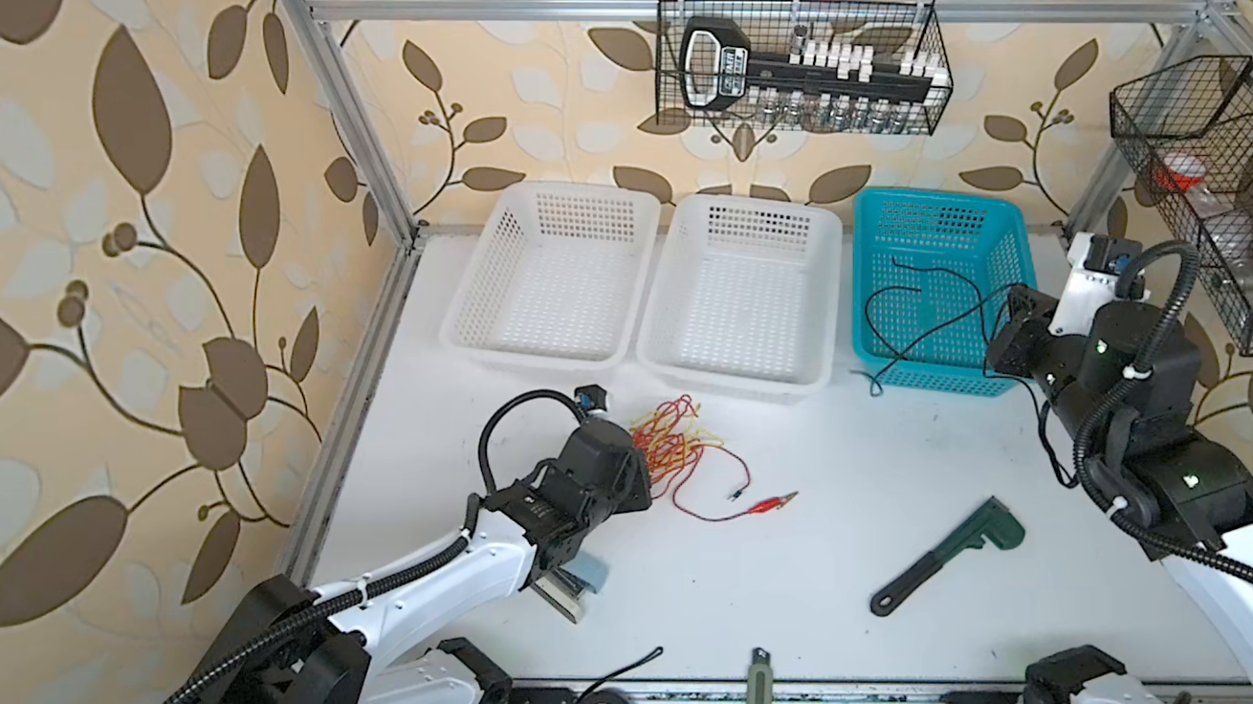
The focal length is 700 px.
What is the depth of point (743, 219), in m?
1.141
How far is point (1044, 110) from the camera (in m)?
1.072
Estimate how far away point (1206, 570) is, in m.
0.443
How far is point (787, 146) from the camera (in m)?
1.129
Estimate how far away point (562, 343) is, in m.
1.081
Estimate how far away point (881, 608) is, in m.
0.824
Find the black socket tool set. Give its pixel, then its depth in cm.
(720, 68), 85.5 cm
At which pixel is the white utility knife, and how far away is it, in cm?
(758, 675), 77.9 cm
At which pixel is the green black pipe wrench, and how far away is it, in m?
(994, 519), 0.884 m
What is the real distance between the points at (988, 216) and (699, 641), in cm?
77.7
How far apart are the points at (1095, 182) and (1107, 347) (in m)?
0.802
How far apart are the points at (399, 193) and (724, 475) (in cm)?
73.5
